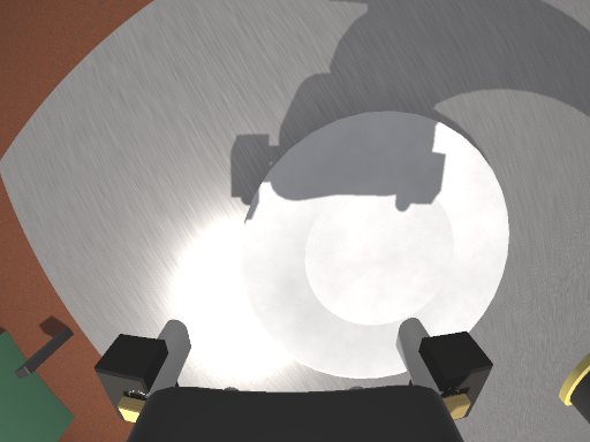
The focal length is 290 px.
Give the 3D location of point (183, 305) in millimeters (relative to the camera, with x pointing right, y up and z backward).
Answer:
(-93, -71, -228)

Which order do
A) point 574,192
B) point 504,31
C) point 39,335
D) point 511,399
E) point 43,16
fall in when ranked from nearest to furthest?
point 504,31, point 574,192, point 511,399, point 43,16, point 39,335

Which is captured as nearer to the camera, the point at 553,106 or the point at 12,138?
the point at 553,106

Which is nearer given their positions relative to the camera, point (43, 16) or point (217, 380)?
point (217, 380)

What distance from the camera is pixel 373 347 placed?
22.2 centimetres

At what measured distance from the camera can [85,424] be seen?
129.9cm

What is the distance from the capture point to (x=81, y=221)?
21.4cm

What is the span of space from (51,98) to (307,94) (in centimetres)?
23.4

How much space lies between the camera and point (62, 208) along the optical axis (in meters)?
0.21

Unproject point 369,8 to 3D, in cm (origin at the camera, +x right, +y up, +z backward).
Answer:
(5.5, 15.8, -17.4)

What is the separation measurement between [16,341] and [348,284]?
2.18 m

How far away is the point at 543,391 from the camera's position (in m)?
0.26

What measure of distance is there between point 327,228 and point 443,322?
0.423 ft

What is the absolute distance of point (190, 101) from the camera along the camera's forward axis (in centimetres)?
19.2

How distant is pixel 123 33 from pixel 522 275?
41.4cm

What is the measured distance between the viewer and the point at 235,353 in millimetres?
238

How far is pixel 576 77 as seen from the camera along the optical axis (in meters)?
0.17

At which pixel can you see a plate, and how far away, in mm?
[372,241], 209 mm
